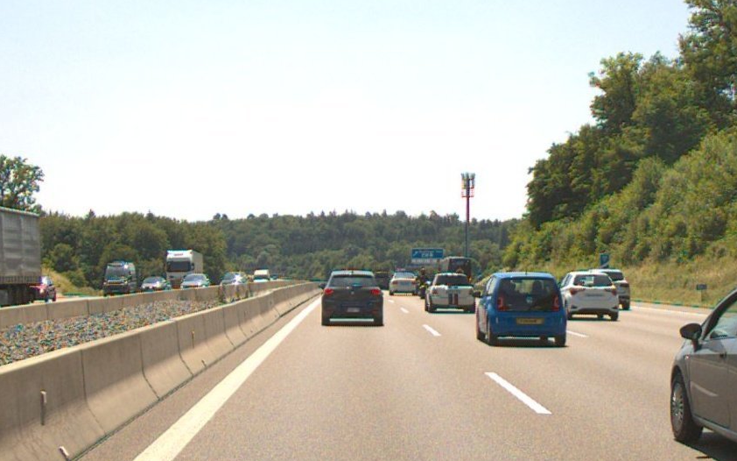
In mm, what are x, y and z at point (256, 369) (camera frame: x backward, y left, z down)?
(-21159, 1688, 1979)

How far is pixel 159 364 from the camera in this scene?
17129mm

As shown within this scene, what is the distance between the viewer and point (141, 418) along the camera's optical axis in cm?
1421

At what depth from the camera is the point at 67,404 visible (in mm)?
11621

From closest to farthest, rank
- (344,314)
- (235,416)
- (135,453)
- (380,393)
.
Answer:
(135,453)
(235,416)
(380,393)
(344,314)

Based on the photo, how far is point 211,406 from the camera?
15564 mm

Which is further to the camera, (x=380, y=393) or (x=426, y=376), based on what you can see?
(x=426, y=376)

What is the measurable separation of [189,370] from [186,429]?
6096mm

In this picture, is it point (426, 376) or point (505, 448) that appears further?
point (426, 376)

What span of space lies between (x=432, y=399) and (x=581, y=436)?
3809 millimetres

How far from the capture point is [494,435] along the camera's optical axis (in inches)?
513

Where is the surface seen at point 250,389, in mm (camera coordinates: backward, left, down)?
(-17647, 1474, 1891)

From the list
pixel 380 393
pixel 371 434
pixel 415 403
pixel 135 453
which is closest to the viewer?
pixel 135 453

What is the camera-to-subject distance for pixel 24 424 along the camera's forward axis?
10.1 metres

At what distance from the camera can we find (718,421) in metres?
11.6

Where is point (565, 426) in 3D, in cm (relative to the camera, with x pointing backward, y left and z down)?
(-1379, -194, 182)

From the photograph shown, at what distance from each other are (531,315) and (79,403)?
1646 cm

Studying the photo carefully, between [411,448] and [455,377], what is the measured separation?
7.94 meters

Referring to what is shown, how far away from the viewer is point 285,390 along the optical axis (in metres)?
17.5

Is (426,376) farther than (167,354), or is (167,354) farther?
(426,376)

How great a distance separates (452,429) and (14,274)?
47161mm

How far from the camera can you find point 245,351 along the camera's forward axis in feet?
84.6

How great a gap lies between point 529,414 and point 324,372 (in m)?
6.06
